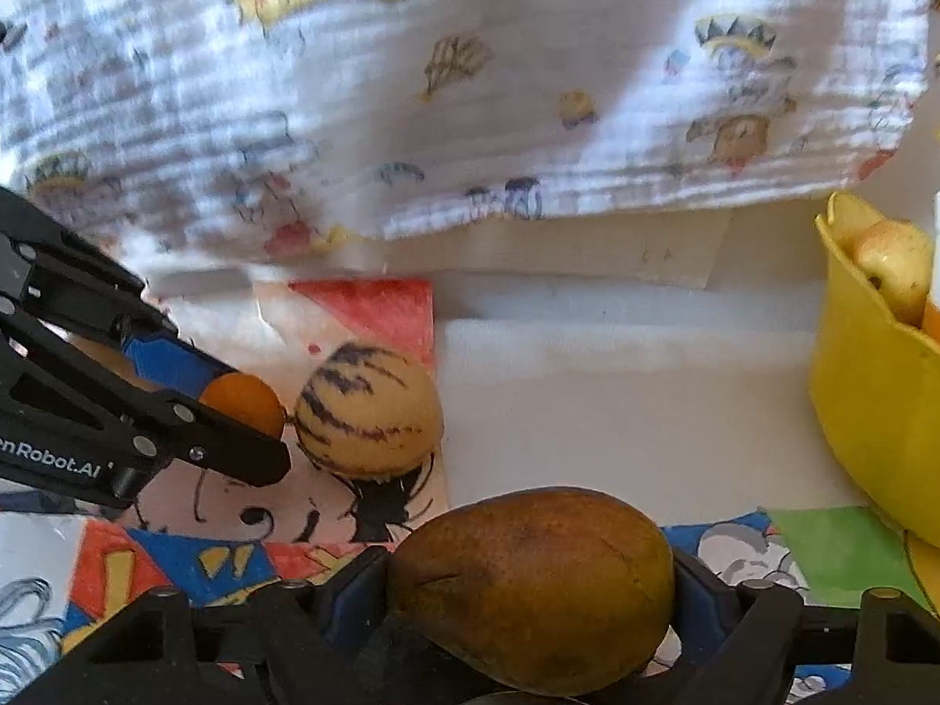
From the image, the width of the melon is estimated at 2 inches.
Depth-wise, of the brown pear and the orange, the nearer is the brown pear.
